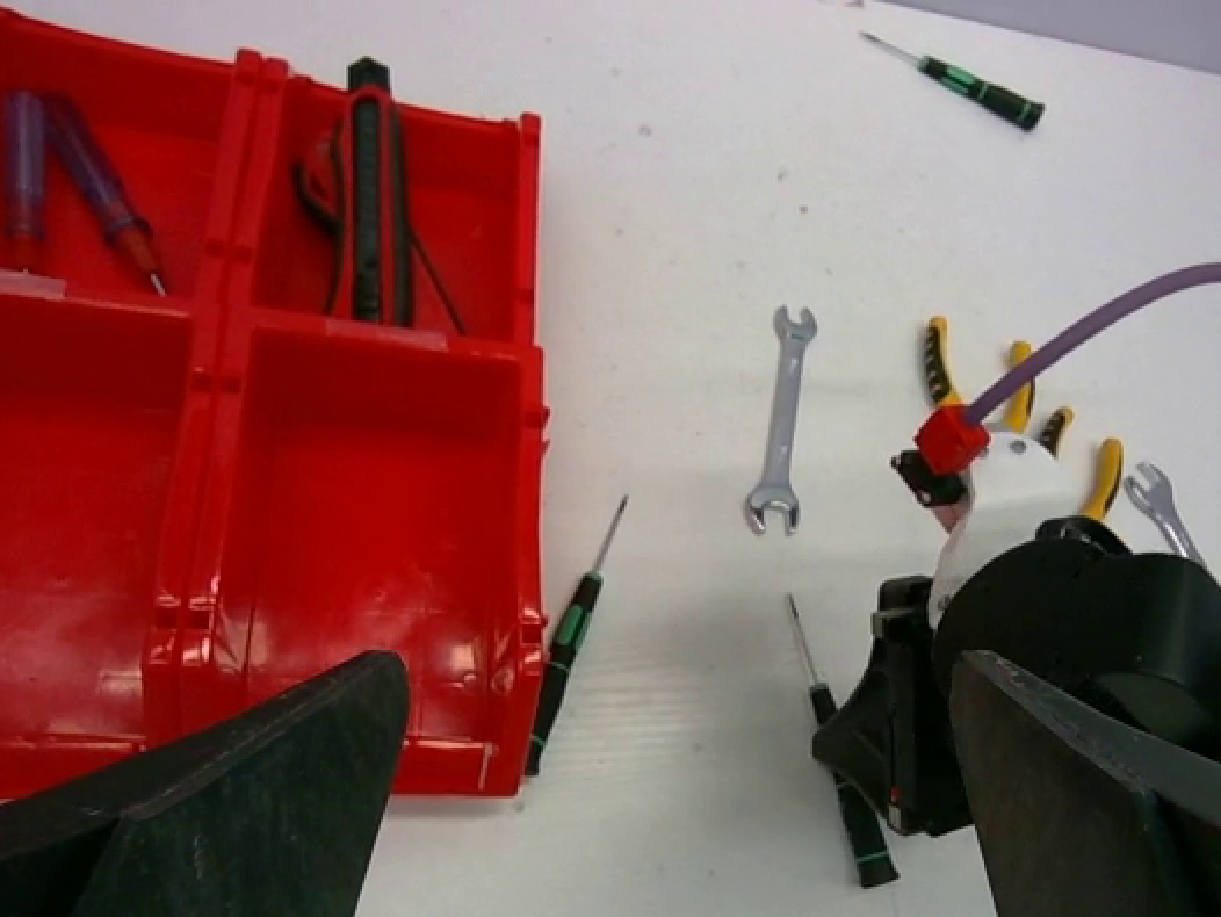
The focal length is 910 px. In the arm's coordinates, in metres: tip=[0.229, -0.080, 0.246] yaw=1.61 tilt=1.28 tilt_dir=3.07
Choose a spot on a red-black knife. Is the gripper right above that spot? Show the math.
Red-black knife: pixel (372, 198)
Spot straight below the gripper: (501, 825)
Offset right in the image ≈ -0.084 m
Offset up in the image ≈ 0.272 m
Image right, in the arm's axes = (cos(yaw), sin(yaw)) = (cos(1.61), sin(1.61)) = (-0.039, 0.999)
Image up, in the arm's axes = (-sin(yaw), cos(yaw)) = (-0.999, -0.039)
Move = offset right * image right + offset up * image up = -0.084 * (-0.039, 0.999) + 0.272 * (-0.999, -0.039) = (-0.268, -0.095) m
Target = tip + move = (0.229, -0.080) + (-0.268, -0.095) = (-0.039, -0.175) m
Distance to move = sqrt((-0.268)^2 + (-0.095)^2) = 0.284 m
Lined up (within 0.02 m)? 0.284 >= 0.02, so no
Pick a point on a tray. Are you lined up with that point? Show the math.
Tray: pixel (335, 488)
Spot straight below the gripper: (501, 825)
Offset right in the image ≈ -0.085 m
Offset up in the image ≈ 0.143 m
Image right, in the arm's axes = (cos(yaw), sin(yaw)) = (cos(1.61), sin(1.61)) = (-0.039, 0.999)
Image up, in the arm's axes = (-sin(yaw), cos(yaw)) = (-0.999, -0.039)
Move = offset right * image right + offset up * image up = -0.085 * (-0.039, 0.999) + 0.143 * (-0.999, -0.039) = (-0.140, -0.090) m
Target = tip + move = (0.229, -0.080) + (-0.140, -0.090) = (0.089, -0.170) m
Distance to move = sqrt((-0.140)^2 + (-0.090)^2) = 0.166 m
Lined up (within 0.02 m)? 0.166 >= 0.02, so no
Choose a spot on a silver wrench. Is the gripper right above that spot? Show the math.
Silver wrench: pixel (778, 419)
Spot straight below the gripper: (501, 825)
Offset right in the image ≈ 0.134 m
Offset up in the image ≈ 0.221 m
Image right, in the arm's axes = (cos(yaw), sin(yaw)) = (cos(1.61), sin(1.61)) = (-0.039, 0.999)
Image up, in the arm's axes = (-sin(yaw), cos(yaw)) = (-0.999, -0.039)
Move = offset right * image right + offset up * image up = 0.134 * (-0.039, 0.999) + 0.221 * (-0.999, -0.039) = (-0.226, 0.125) m
Target = tip + move = (0.229, -0.080) + (-0.226, 0.125) = (0.003, 0.045) m
Distance to move = sqrt((-0.226)^2 + 0.125^2) = 0.258 m
Lined up (within 0.02 m)? 0.258 >= 0.02, so no
